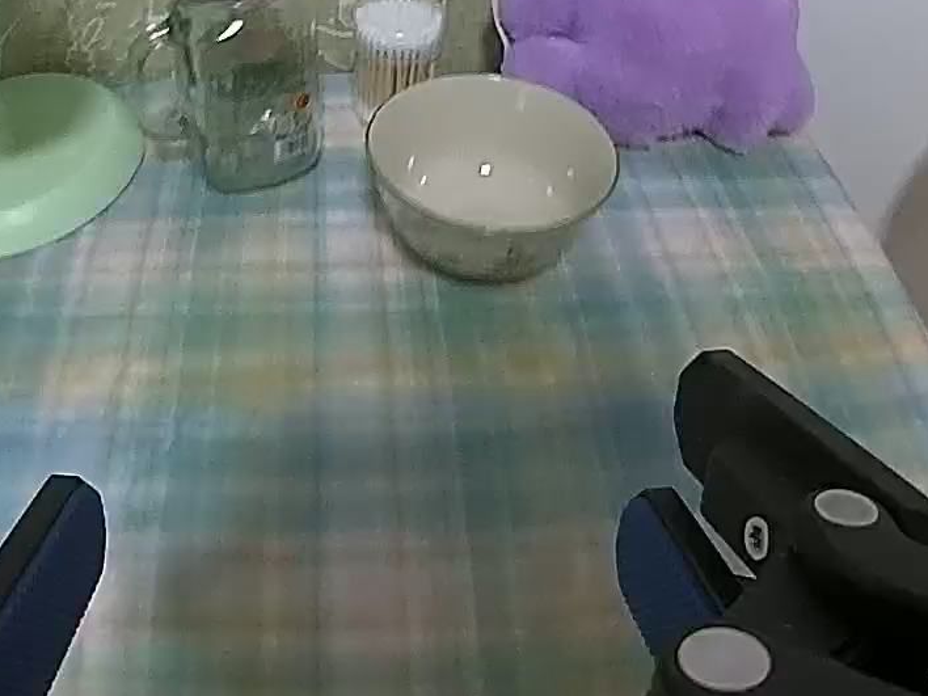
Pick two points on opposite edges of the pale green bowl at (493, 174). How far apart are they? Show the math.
Real size ≈ 12.4 cm
Edge pixels: (368, 179), (619, 179)
Apparent size = 619 - 368 = 251 px
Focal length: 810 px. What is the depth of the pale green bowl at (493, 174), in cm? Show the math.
Depth = focal length · real size / apparent size = 810 · 12.4 / 251 = 40.0 cm
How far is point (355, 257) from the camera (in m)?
0.436
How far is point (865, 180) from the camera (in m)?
0.667
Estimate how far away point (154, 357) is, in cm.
38.8
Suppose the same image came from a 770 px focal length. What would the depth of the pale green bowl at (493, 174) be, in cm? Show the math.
Depth = focal length · real size / apparent size = 770 · 12.4 / 251 = 38.0 cm
